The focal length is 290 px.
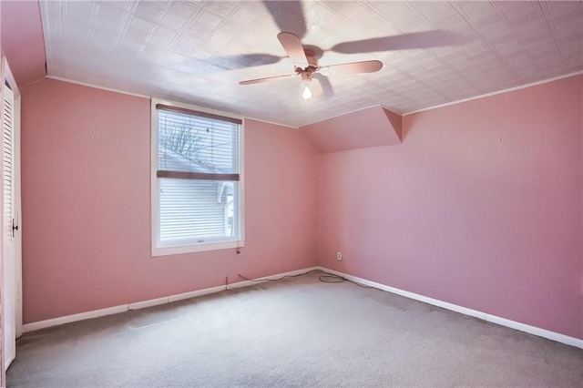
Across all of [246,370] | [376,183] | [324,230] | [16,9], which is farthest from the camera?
[324,230]

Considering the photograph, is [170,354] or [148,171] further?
[148,171]

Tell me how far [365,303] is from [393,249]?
89 centimetres

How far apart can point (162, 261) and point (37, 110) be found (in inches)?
76.4

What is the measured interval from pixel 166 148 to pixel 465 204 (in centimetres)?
354

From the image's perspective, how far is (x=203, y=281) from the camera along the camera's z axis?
377 centimetres

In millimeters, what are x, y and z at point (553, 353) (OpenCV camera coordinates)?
(2172, 1326, 2426)

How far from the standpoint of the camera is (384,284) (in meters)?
4.04

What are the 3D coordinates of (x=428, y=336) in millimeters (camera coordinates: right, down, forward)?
(1268, 1319, 2705)

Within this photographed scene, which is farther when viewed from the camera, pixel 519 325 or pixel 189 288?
pixel 189 288

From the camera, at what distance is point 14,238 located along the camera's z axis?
247 cm

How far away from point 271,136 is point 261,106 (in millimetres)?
823

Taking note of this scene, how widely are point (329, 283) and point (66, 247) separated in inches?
126

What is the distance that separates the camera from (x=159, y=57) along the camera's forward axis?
7.86 ft

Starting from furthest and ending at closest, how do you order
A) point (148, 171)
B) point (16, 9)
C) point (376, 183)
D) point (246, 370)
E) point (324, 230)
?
point (324, 230)
point (376, 183)
point (148, 171)
point (246, 370)
point (16, 9)

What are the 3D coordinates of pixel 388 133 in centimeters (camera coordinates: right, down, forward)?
(128, -80, 385)

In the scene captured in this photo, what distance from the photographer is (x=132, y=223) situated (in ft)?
10.7

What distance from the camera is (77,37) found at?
2102 mm

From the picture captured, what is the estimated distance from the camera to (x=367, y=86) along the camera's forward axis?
9.80ft

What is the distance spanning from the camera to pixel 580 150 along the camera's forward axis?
256cm

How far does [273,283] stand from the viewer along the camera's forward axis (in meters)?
4.24

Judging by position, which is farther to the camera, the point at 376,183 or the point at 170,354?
the point at 376,183

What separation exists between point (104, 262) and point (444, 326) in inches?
140
